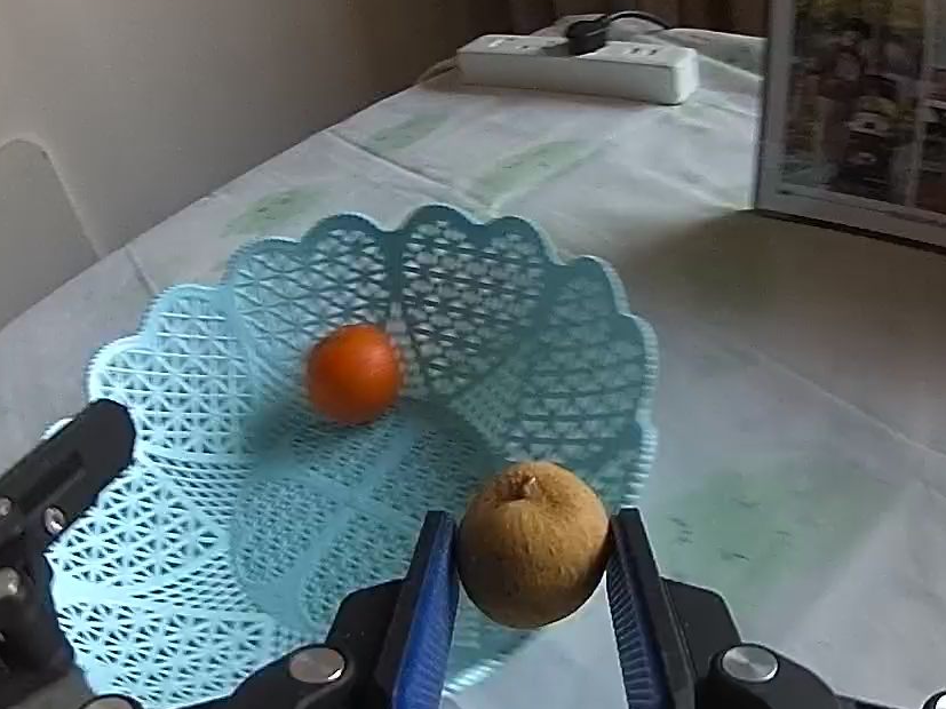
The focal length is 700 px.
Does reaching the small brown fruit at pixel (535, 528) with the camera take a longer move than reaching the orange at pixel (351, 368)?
no
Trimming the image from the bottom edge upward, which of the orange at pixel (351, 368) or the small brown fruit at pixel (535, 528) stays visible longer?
the orange
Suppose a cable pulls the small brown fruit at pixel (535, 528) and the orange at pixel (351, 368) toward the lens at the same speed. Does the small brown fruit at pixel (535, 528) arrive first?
yes
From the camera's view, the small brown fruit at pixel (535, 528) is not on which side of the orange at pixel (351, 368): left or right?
left
